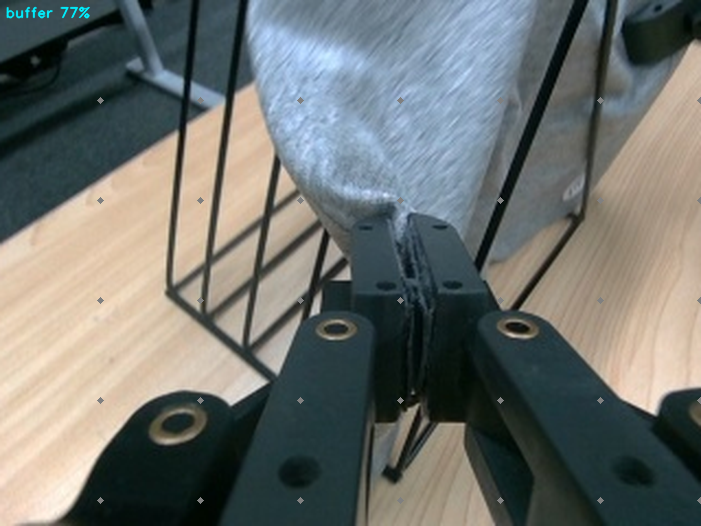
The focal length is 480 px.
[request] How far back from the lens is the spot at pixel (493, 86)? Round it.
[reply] 0.14 metres
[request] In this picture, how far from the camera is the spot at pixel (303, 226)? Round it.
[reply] 0.30 metres
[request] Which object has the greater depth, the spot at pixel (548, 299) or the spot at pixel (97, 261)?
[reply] the spot at pixel (97, 261)
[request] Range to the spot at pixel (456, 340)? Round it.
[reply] 0.09 metres
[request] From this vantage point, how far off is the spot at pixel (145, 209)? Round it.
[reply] 0.32 metres
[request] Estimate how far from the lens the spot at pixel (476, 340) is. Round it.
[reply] 0.08 metres
